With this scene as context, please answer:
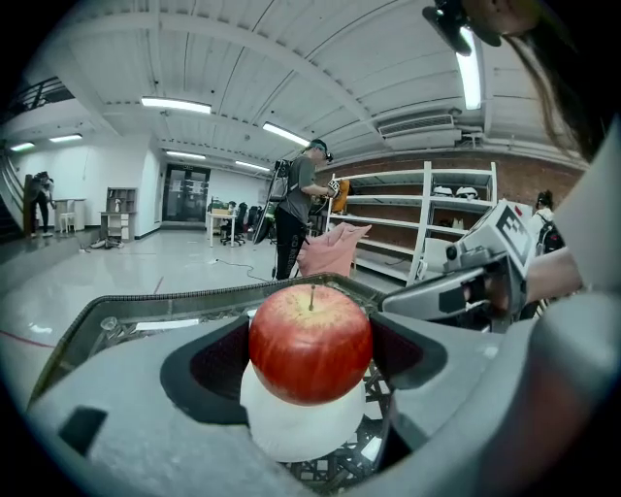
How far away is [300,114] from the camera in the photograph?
7.800 feet

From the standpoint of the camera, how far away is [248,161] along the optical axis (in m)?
4.692

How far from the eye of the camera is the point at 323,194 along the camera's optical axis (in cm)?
128.9

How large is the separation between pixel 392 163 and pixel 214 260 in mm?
4196

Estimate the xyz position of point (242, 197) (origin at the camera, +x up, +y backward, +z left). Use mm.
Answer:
(1947, -5509, 2816)

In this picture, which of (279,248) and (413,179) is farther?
(413,179)

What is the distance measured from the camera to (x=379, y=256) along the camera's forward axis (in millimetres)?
3067

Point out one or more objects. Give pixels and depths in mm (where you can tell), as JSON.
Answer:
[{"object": "white plate", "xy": [302, 427]}, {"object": "apple", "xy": [310, 340]}, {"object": "person", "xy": [296, 218], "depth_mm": 1282}]

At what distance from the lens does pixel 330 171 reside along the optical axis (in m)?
4.355

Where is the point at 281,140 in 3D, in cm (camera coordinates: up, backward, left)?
(292.5, -352.9, 81.1)

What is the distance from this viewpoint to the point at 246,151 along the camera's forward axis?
4.331 m

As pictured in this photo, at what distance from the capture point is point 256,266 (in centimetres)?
242.2

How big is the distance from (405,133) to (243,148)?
15.082 ft

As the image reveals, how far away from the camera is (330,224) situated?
3590 millimetres

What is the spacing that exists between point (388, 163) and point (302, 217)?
9.888 feet

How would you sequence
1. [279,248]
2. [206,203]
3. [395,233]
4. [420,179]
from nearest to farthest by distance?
[279,248] < [420,179] < [395,233] < [206,203]

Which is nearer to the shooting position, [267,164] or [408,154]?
[408,154]

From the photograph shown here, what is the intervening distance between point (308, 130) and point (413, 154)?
97.10 inches
